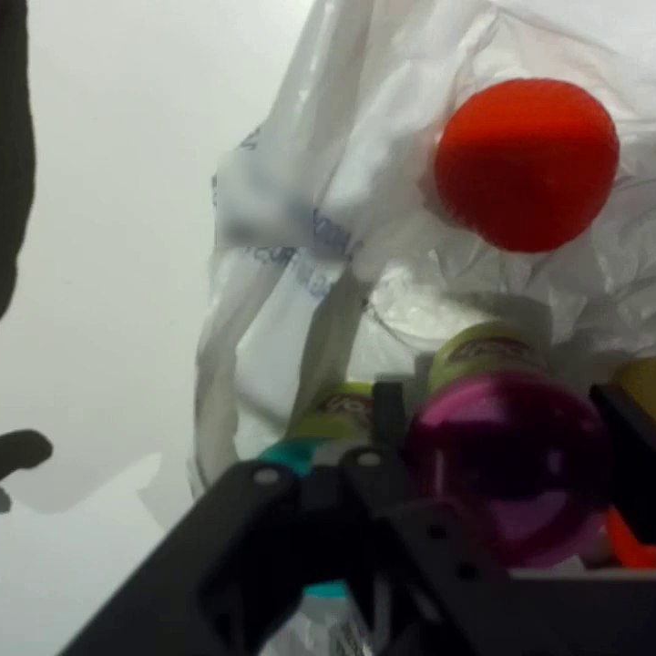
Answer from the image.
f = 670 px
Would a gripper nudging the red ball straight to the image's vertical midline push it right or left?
Left

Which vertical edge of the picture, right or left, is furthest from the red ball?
Left

